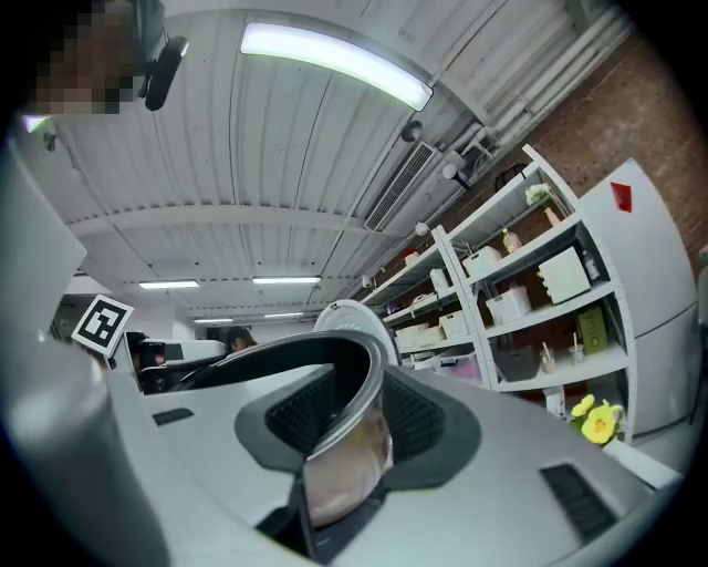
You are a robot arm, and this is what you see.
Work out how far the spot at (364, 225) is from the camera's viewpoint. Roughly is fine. roughly 217 centimeters
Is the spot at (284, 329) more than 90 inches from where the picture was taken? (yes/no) yes
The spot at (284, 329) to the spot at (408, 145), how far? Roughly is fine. roughly 592 centimeters
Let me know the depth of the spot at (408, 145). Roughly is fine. roughly 140 centimeters
